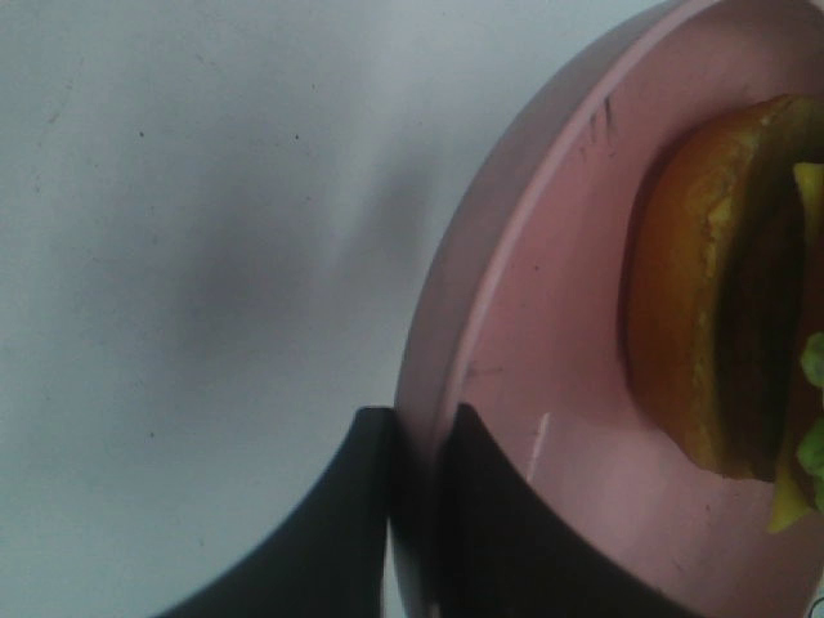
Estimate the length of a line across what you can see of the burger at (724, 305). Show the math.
True span ≈ 8.7 cm
Edges: (724, 113), (724, 475)
Span in the image = 475 − 113 = 362 px
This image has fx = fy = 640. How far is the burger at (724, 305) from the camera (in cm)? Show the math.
Distance = focal length × true span / span in the image = 640 × 8.7 / 362 = 15.4 cm
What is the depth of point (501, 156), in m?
0.11
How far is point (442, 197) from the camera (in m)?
0.29
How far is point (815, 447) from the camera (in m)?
0.13
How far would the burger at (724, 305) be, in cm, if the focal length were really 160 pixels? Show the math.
Distance = focal length × true span / span in the image = 160 × 8.7 / 362 = 3.8 cm
